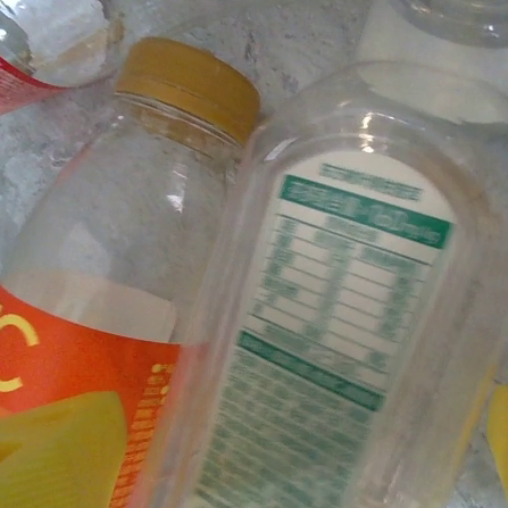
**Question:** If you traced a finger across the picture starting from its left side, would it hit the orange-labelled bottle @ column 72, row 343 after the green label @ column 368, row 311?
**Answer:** no

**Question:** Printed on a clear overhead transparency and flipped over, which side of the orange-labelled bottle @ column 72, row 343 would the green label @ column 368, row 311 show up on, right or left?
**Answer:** left

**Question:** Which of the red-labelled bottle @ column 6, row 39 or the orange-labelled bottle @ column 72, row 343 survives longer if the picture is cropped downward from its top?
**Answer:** the orange-labelled bottle

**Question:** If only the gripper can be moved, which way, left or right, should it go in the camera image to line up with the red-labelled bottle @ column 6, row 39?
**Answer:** left

